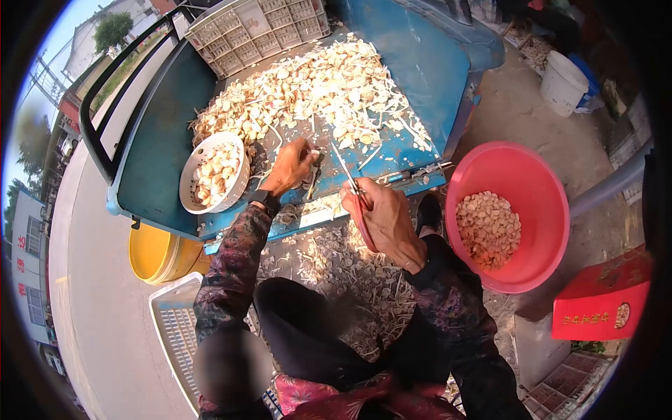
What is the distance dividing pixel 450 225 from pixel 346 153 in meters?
0.275

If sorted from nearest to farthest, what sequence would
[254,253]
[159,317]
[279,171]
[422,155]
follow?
[254,253] → [279,171] → [422,155] → [159,317]

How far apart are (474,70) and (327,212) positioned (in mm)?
364

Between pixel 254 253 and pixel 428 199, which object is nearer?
pixel 254 253

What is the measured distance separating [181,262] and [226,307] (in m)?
0.462

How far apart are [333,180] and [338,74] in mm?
308

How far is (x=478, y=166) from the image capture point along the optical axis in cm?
59.7

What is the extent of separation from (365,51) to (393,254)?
0.512 m

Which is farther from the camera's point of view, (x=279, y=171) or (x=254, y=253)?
(x=279, y=171)

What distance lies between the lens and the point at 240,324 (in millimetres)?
239

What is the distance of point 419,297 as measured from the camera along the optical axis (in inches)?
11.06

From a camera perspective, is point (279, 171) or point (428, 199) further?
point (428, 199)

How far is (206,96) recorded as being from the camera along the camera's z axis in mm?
646

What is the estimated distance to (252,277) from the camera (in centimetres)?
30.4

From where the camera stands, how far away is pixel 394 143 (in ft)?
1.430

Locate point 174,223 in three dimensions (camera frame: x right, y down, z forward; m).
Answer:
(-0.364, 0.048, 0.404)

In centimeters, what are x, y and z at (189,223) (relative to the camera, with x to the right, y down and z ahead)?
(-34.8, 5.1, 44.8)

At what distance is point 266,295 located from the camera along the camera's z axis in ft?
1.112

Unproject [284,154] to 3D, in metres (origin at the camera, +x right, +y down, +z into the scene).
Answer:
(-0.084, -0.088, 0.382)

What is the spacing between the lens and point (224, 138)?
1.644 ft

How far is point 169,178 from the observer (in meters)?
0.411

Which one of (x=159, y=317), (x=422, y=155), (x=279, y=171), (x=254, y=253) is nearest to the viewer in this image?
(x=254, y=253)

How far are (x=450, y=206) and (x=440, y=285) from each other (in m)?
0.232
